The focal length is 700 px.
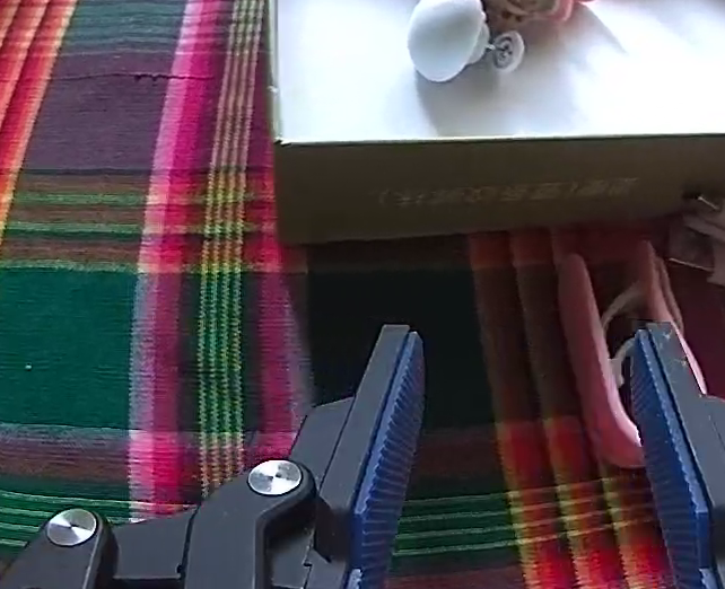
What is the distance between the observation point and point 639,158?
13.7 centimetres

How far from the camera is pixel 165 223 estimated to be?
0.515 ft

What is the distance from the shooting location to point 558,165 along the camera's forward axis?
137 millimetres

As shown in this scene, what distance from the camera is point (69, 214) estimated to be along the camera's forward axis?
0.16 meters

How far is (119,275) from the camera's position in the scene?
0.15 metres

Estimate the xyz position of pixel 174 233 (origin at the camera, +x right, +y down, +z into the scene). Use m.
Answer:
(-0.044, -0.013, 0.156)

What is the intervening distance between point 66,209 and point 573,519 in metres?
0.13

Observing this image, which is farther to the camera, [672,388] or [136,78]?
[136,78]

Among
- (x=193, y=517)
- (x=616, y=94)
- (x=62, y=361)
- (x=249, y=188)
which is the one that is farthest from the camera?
(x=616, y=94)

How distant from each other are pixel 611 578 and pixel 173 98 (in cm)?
15.2

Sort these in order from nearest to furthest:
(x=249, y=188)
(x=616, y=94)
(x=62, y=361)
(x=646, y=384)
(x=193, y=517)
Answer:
(x=193, y=517)
(x=646, y=384)
(x=62, y=361)
(x=249, y=188)
(x=616, y=94)

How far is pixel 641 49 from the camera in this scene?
19.3 centimetres

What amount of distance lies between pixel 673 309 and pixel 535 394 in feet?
0.11

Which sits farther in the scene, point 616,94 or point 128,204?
point 616,94

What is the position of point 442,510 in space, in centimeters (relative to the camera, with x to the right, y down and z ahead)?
(1.4, 4.3, 13.3)

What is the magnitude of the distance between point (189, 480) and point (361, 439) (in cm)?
5.4

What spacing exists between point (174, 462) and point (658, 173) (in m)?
0.12

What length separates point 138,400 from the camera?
13.9cm

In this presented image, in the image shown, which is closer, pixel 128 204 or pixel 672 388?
pixel 672 388

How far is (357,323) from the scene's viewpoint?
0.15 m

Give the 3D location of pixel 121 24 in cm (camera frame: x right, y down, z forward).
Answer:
(-7.3, -7.3, 18.3)

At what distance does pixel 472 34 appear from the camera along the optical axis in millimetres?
160

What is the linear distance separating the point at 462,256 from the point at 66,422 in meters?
0.10
